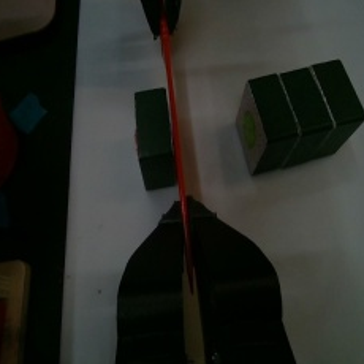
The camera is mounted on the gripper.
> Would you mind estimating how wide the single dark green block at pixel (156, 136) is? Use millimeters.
20 mm wide.
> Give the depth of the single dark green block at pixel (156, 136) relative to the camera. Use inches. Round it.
The single dark green block at pixel (156, 136) sits about 6 in away.
